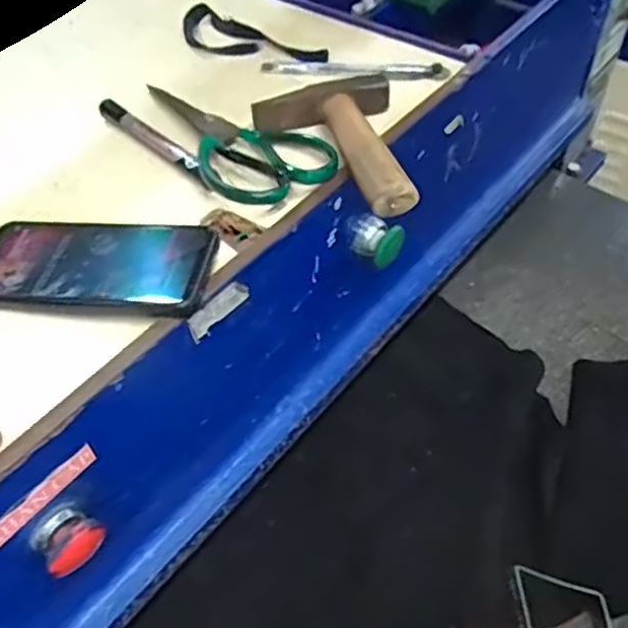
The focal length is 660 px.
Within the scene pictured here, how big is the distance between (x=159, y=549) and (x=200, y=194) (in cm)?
27.7

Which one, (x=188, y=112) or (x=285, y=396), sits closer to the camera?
(x=188, y=112)

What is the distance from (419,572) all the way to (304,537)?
0.109 m

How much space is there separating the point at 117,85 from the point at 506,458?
500 millimetres

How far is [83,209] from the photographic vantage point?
49.3cm

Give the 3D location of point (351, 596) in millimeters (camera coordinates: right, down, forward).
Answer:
(33, 249, 576)

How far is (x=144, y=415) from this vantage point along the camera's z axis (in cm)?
42.7

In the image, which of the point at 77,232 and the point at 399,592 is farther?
the point at 399,592

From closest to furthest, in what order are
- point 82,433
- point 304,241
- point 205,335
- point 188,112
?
point 82,433 → point 205,335 → point 304,241 → point 188,112

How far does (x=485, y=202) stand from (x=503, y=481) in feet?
1.033

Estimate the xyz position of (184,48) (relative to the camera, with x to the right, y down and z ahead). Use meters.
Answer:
(-0.121, -0.246, 0.617)

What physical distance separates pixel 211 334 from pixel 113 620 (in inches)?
9.20

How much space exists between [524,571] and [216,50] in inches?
21.14

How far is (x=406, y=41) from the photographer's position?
1.988ft

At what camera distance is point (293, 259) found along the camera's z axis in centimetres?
48.4

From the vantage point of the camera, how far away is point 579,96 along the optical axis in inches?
34.30

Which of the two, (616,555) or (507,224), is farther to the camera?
(507,224)

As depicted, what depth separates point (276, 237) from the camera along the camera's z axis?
451 millimetres

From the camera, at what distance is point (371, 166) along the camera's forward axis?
45.0 cm

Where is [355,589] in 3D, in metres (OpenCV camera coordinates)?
(0.037, 0.245, 0.580)

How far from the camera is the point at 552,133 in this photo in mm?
858

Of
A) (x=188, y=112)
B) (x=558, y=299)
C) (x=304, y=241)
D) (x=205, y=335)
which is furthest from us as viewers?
(x=558, y=299)

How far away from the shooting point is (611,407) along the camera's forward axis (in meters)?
0.655
